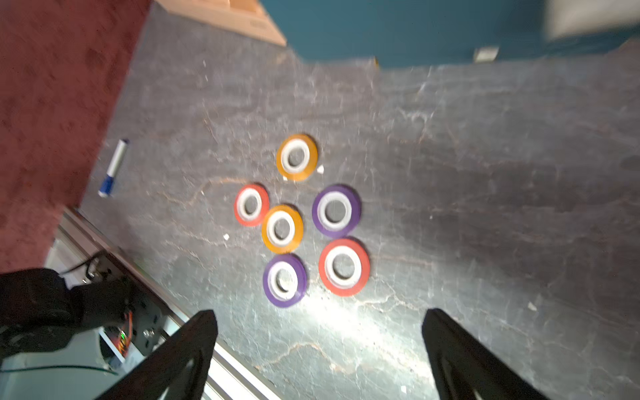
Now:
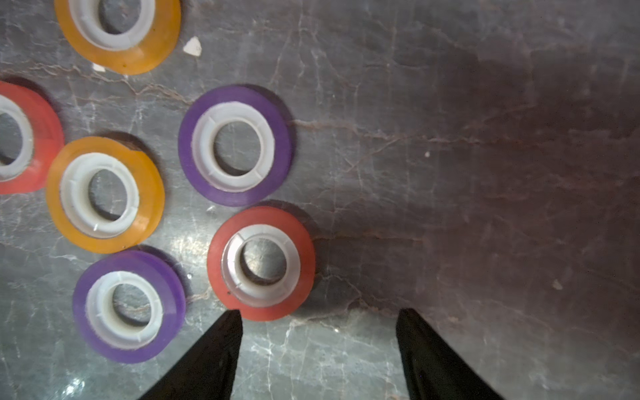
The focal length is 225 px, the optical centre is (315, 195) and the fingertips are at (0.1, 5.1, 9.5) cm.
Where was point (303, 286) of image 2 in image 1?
[362, 281]
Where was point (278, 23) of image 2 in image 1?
[356, 158]
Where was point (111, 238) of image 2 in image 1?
[280, 247]
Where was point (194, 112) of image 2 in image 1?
[319, 196]
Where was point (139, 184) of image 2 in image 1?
[295, 225]
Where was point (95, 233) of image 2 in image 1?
[275, 244]
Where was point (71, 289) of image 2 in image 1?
[261, 270]
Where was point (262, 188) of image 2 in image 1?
[345, 230]
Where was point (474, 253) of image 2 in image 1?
[465, 277]
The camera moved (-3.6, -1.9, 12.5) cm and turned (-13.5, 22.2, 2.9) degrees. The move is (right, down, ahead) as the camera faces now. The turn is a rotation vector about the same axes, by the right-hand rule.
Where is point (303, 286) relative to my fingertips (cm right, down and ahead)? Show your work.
In image 1: (362, 281)
Lens distortion: small
Corrected for the turn = (362, 281) rotated by (13.5, -22.2, -2.9) degrees = (276, 223)
Parallax in y = 223 - 286 = -63 px
Pixels from centre = 223 - 195 = 28 px
Depth = (focal length * move down - pixels from centre * move ahead) / parallax = (225 * (-1.9) - 28 * 12.5) / (-63) = (-427.5 - 350) / (-63) = -777.5 / (-63) = 12.3 cm
Right of the camera ~ -0.7 cm
Down from the camera ~ 4.6 cm
From the fingertips = (right, down, depth) - fingertips = (-0.7, 4.6, 12.3) - (0.1, 5.1, 9.5) = (-0.8, -0.5, 2.8) cm
Would closing now pinch that exact spot? no
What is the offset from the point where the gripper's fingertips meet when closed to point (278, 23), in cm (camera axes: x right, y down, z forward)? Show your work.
In image 1: (356, 158)
Lens distortion: small
Corrected for the turn = (356, 158) rotated by (13.5, -22.2, -2.9) degrees = (264, 99)
Parallax in y = 99 - 23 = 76 px
Pixels from centre = 99 - 195 = -96 px
Depth = (focal length * move down - pixels from centre * move ahead) / parallax = (225 * (-1.9) - (-96) * 12.5) / 76 = (-427.5 - (-1200)) / 76 = 772.5 / 76 = 10.2 cm
Right of the camera ~ -1.7 cm
Down from the camera ~ -7.3 cm
From the fingertips = (right, down, depth) - fingertips = (-1.7, -7.3, 10.2) - (0.1, 5.1, 9.5) = (-1.8, -12.4, 0.7) cm
Would closing now pinch that exact spot? no
